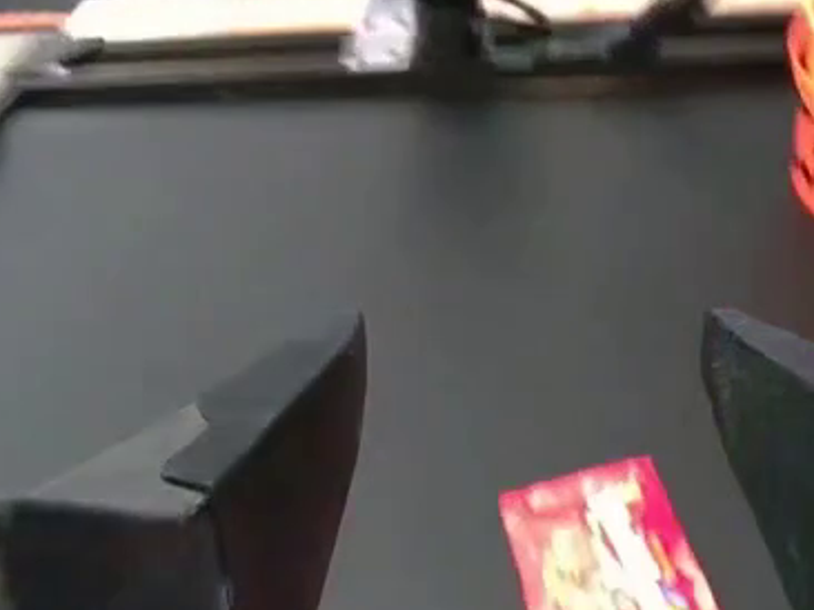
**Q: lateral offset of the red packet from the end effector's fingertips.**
Right 5.1 cm

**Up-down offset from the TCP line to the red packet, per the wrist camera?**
Down 17.6 cm

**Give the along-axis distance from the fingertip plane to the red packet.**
15.0 cm

